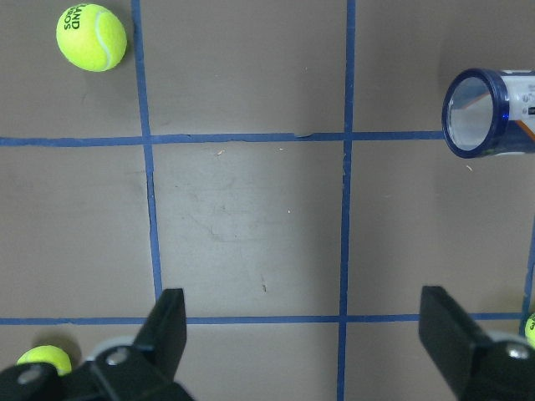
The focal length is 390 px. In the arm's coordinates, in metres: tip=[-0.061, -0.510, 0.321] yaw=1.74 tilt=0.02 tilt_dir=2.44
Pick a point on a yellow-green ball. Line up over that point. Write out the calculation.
Yellow-green ball: pixel (89, 33)
Spot straight below the gripper: (285, 180)
Gap right in the image ≈ -0.195 m
Gap up in the image ≈ 0.158 m
Image right, in the arm's axes = (cos(yaw), sin(yaw)) = (cos(1.74), sin(1.74)) = (-0.168, 0.986)
Image up, in the arm's axes = (-sin(yaw), cos(yaw)) = (-0.986, -0.168)
Move = gap right * image right + gap up * image up = -0.195 * (-0.168, 0.986) + 0.158 * (-0.986, -0.168) = (-0.123, -0.219) m
New position = tip + move = (-0.061, -0.510) + (-0.123, -0.219) = (-0.184, -0.729) m
Distance to move = sqrt((-0.123)^2 + (-0.219)^2) = 0.251 m
Lined up before the move (within 0.02 m)? 0.251 >= 0.02, so no
